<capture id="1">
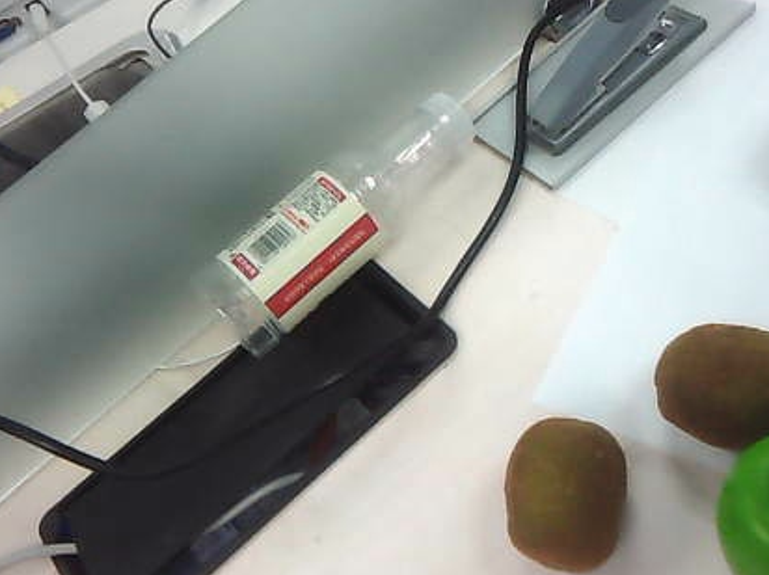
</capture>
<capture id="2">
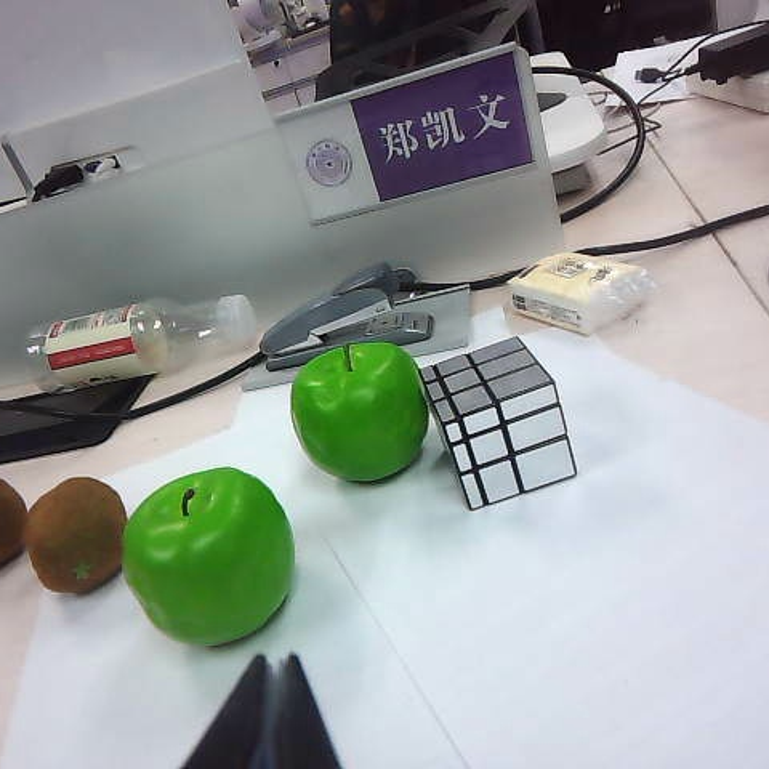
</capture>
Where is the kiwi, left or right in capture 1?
right
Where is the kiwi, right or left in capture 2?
left
